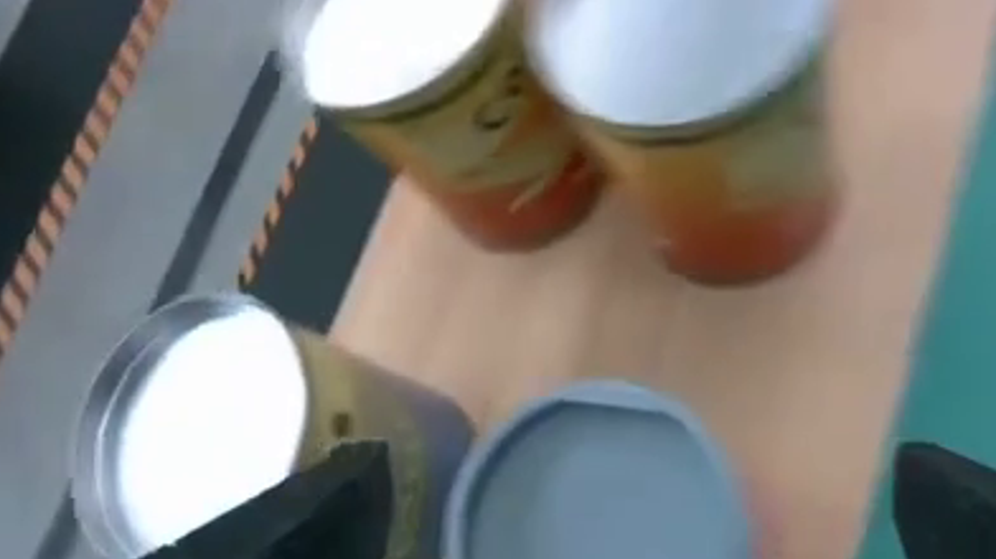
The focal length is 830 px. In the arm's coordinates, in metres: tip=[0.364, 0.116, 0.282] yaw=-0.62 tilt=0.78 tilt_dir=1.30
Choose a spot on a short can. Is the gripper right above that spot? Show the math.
Short can: pixel (227, 400)
Going straight down, the gripper lands at: (729, 540)
Error right in the image ≈ -0.111 m
Error up in the image ≈ 0.034 m
Image right, in the arm's axes = (cos(yaw), sin(yaw)) = (cos(-0.62), sin(-0.62)) = (0.814, -0.581)
Image up, in the arm's axes = (-sin(yaw), cos(yaw)) = (0.581, 0.814)
Move = error right * image right + error up * image up = -0.111 * (0.814, -0.581) + 0.034 * (0.581, 0.814) = (-0.071, 0.092) m
New position = tip + move = (0.364, 0.116) + (-0.071, 0.092) = (0.293, 0.208) m
Length of the move = sqrt((-0.071)^2 + 0.092^2) = 0.116 m
Lined up (within 0.02 m)? 0.116 >= 0.02, so no
